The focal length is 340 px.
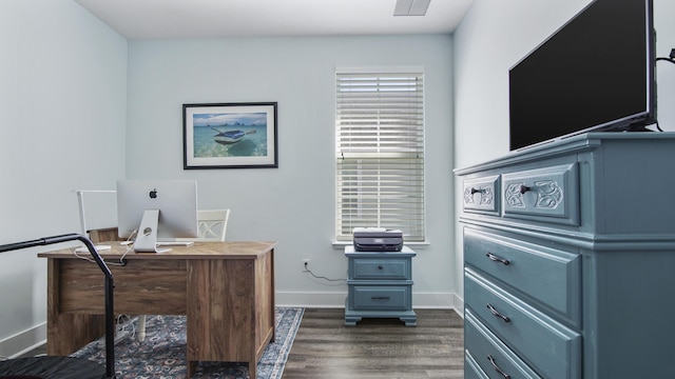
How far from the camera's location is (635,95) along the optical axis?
0.99 metres

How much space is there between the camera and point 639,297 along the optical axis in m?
0.78

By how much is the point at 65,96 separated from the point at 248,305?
2.47 meters

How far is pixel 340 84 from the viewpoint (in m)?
3.57

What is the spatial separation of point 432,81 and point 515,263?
9.19 feet

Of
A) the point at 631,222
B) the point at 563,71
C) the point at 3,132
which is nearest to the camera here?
the point at 631,222

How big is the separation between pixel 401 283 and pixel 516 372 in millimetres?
1880

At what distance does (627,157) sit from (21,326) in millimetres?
3637

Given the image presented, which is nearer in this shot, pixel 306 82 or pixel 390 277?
pixel 390 277

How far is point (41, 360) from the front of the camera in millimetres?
1567

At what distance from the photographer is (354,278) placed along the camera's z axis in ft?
9.91

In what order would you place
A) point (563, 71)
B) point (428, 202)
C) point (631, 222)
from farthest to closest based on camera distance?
point (428, 202) → point (563, 71) → point (631, 222)

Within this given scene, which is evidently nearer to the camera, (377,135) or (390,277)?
(390,277)

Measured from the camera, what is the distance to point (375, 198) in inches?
139

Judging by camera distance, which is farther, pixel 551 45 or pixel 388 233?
pixel 388 233

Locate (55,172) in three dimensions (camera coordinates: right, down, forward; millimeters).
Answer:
(-2297, -142, 2762)

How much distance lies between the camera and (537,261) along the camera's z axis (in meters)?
0.99

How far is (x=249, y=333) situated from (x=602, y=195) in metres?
1.90

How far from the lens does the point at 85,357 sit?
2.36m

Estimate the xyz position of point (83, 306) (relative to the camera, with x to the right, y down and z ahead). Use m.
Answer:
(-1.62, 0.75, 2.16)

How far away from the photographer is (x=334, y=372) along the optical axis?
2182mm

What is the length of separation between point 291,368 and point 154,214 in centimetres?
134

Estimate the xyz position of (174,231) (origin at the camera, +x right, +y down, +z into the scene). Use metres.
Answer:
(-1.08, 0.28, 2.26)
